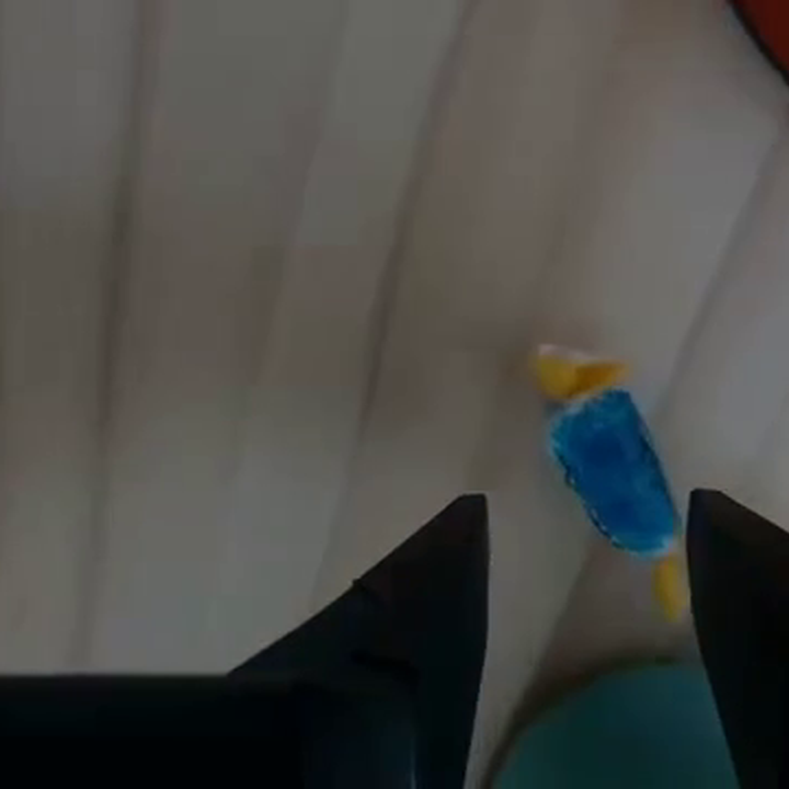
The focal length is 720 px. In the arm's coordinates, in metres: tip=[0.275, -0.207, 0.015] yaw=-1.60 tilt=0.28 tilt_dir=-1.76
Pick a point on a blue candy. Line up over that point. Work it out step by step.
Blue candy: pixel (608, 465)
Where the gripper would land: (525, 448)
Error right in the picture ~ 0.012 m
Error up in the picture ~ 0.000 m
Picture right, in the arm's axes = (cos(yaw), sin(yaw)) = (cos(-1.60), sin(-1.60)) = (-0.029, -1.000)
Picture up, in the arm's axes = (-sin(yaw), cos(yaw)) = (1.000, -0.029)
Move = error right * picture right + error up * picture up = 0.012 * (-0.029, -1.000) + 0.000 * (1.000, -0.029) = (0.000, -0.012) m
New position = tip + move = (0.275, -0.207) + (0.000, -0.012) = (0.275, -0.219) m
Distance to move = sqrt(0.000**2 + (-0.012)**2) = 0.012 m
Lined up before moving (within 0.02 m)? 0.012 < 0.02, so yes
